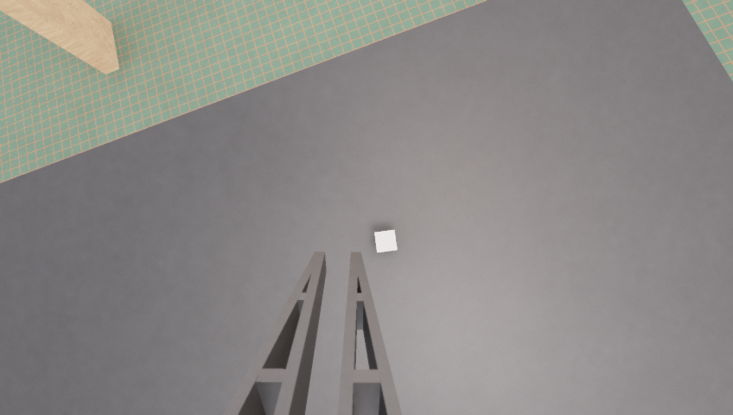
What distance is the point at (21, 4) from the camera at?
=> around 118 centimeters
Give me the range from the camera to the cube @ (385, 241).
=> around 39 centimeters
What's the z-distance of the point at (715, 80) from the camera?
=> around 39 centimeters
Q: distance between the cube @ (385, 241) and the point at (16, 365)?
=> around 60 centimeters
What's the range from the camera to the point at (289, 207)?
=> around 44 centimeters
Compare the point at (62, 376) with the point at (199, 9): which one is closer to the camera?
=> the point at (62, 376)
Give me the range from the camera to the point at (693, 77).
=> around 40 centimeters
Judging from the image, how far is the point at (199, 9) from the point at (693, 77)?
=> around 203 centimeters
